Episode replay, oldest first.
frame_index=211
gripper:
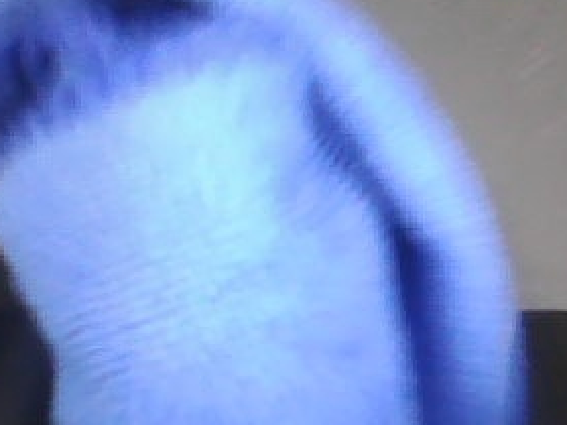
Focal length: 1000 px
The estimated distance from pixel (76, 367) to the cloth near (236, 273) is 1.8 cm.
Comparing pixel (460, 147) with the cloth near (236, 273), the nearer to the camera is the cloth near (236, 273).
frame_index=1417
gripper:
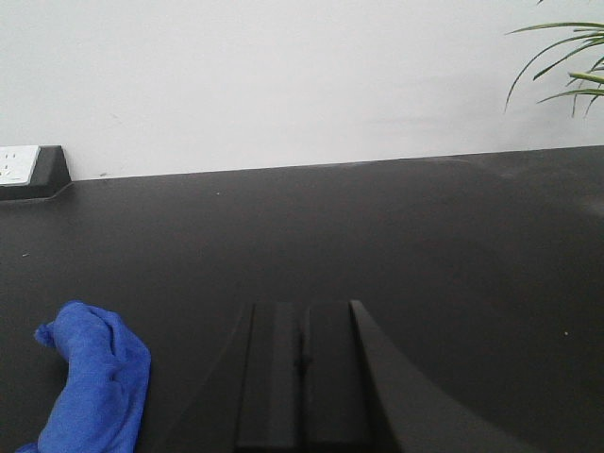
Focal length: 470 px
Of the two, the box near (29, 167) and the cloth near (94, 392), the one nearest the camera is the cloth.
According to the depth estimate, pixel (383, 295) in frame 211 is 11.3 cm from the camera.
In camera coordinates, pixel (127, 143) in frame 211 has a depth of 10.6 cm.
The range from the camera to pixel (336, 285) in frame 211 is 11.0 cm.
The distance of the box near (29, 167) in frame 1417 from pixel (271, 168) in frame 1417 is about 41.3 cm.
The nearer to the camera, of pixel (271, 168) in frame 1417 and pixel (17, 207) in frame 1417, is pixel (17, 207) in frame 1417.
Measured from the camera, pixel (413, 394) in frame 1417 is 7.9 cm away.
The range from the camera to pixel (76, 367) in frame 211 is 10.3 cm.
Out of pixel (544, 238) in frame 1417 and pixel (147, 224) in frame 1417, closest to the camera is pixel (544, 238) in frame 1417.
